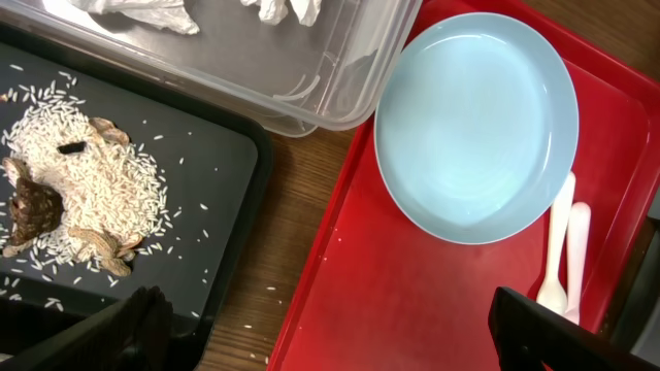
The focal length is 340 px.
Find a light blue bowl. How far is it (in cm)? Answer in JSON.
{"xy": [477, 111], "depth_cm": 28.6}
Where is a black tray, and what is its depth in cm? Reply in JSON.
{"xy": [228, 143], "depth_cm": 24.9}
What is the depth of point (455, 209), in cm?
29.1
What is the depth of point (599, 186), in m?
0.322
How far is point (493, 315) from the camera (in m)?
0.094
